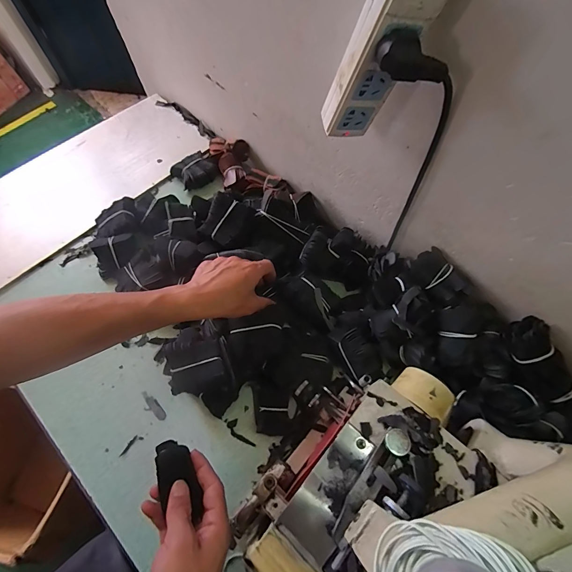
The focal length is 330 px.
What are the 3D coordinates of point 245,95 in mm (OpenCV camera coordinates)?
(-67, -317, 549)

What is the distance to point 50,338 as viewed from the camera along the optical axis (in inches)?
11.74

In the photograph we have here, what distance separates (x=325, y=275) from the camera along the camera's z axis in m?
0.558

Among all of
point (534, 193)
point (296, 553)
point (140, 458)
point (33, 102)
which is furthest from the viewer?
point (33, 102)

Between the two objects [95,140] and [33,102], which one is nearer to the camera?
[95,140]

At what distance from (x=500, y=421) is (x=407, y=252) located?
253 millimetres

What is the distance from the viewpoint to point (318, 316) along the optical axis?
1.656ft

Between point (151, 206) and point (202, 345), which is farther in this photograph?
point (151, 206)

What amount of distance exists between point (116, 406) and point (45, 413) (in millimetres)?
95

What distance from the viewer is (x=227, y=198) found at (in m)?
0.522

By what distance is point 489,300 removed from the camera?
0.462 metres

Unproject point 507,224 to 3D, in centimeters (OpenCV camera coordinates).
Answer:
(24.7, -6.9, 36.8)

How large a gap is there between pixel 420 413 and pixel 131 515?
0.376 meters

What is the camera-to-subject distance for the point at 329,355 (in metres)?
0.507

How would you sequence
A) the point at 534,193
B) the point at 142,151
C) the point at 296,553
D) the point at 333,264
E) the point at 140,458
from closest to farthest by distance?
the point at 296,553 → the point at 534,193 → the point at 140,458 → the point at 333,264 → the point at 142,151

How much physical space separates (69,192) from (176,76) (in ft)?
1.072

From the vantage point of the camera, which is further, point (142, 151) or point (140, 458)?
point (142, 151)

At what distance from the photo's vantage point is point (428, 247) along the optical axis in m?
0.471

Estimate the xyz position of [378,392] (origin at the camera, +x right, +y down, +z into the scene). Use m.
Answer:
(0.099, 0.114, 0.352)

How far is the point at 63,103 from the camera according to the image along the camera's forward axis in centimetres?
191.2

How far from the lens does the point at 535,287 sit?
1.290ft

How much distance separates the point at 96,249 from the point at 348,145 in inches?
16.75

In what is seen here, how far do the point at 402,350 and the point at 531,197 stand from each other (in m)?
0.238
